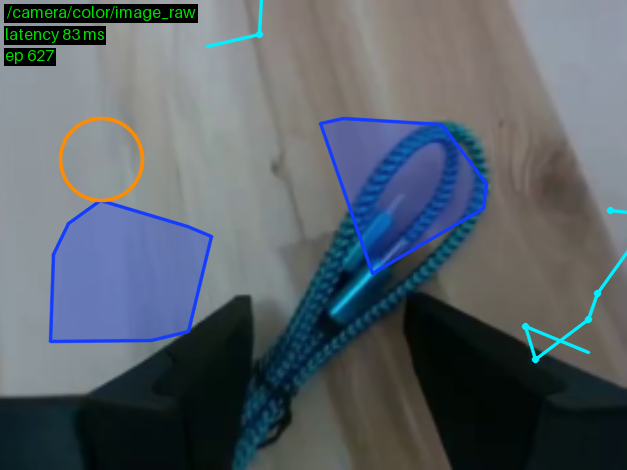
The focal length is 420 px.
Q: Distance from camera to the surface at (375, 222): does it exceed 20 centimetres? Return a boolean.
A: false
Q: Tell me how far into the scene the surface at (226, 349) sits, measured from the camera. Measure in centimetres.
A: 7.6 centimetres
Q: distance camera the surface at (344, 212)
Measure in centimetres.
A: 12.0 centimetres
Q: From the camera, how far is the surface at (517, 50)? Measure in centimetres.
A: 12.4 centimetres
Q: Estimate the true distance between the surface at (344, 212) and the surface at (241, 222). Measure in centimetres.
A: 3.0 centimetres
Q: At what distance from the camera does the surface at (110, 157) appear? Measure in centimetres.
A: 13.3 centimetres
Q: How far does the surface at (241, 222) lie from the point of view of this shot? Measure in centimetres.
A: 12.3 centimetres
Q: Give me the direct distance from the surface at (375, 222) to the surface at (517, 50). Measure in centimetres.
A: 6.7 centimetres
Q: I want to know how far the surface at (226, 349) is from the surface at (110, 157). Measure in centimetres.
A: 8.8 centimetres
